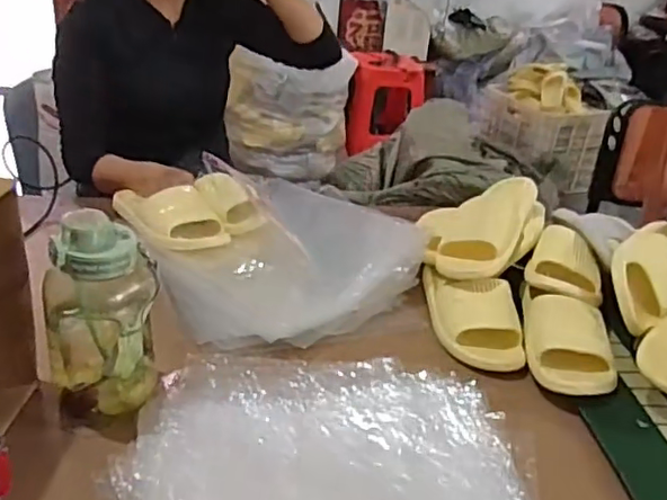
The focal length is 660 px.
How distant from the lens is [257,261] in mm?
897

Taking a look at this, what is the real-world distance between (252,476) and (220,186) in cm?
56.2

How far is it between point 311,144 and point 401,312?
190.5 cm

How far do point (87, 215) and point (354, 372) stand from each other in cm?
34.9

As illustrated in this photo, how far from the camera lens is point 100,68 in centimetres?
116.3

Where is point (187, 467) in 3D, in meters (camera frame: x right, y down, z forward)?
(-0.132, 0.198, 0.597)

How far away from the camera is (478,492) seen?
604 millimetres

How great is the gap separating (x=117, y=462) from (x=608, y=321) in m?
0.65

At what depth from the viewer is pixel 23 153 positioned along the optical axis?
56.74 inches

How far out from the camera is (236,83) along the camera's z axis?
2.68 metres

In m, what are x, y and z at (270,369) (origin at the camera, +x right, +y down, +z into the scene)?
(-0.073, 0.140, 0.768)

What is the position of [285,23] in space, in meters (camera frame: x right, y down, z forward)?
(-0.091, -0.430, 1.243)

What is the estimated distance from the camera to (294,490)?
1.964 feet

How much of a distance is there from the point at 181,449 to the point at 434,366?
0.34 meters

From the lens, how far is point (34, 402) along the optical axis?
0.69 metres

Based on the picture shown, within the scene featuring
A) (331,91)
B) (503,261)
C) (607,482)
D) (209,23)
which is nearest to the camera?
(607,482)

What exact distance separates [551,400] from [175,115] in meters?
0.85

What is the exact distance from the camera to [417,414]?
0.68 m

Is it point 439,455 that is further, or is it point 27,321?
point 27,321

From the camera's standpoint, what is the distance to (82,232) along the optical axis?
0.61 meters

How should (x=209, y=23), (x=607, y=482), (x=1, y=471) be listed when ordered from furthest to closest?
(x=209, y=23) > (x=607, y=482) > (x=1, y=471)

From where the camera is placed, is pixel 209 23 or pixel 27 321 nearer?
pixel 27 321

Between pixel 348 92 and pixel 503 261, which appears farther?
pixel 348 92
